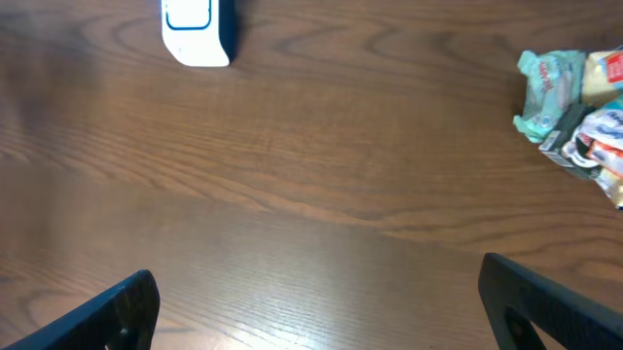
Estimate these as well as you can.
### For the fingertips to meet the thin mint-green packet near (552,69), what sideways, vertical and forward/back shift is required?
right: 27.9 centimeters, up: 3.1 centimeters, forward: 30.9 centimeters

